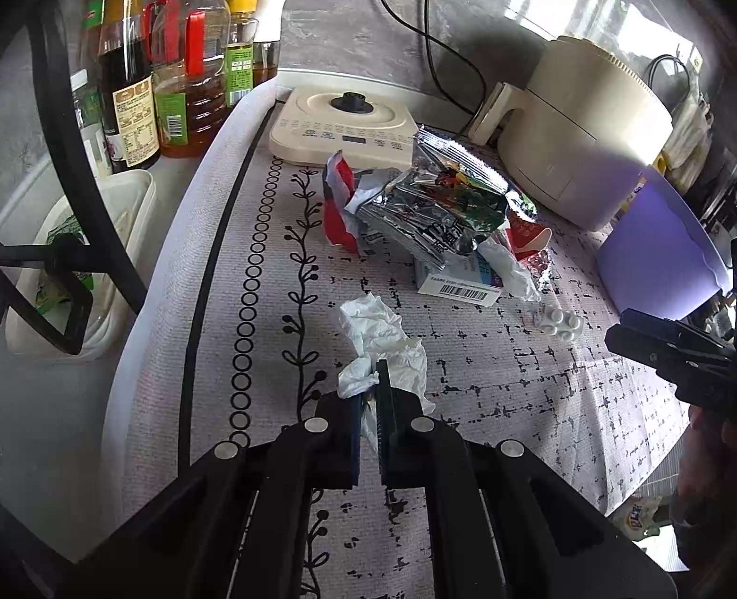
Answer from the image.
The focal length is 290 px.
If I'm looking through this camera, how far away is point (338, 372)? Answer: about 6.3 in
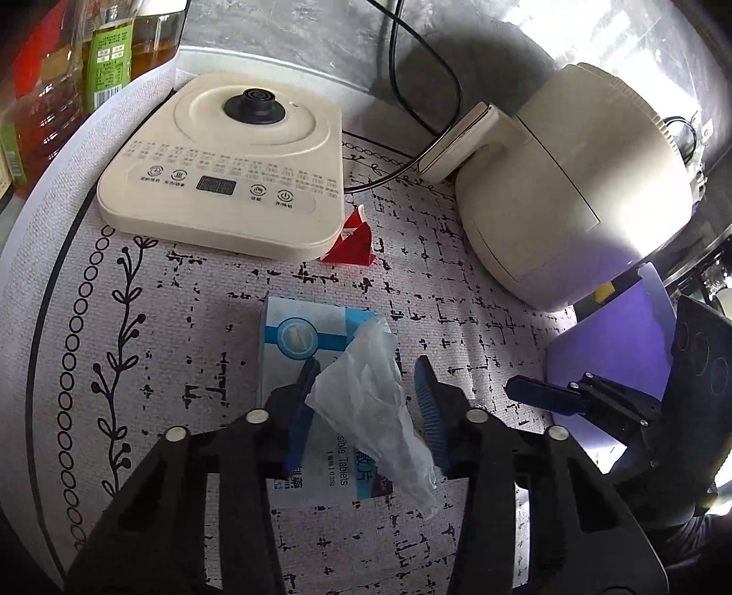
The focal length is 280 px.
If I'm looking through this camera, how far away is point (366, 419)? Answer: about 3.6 in
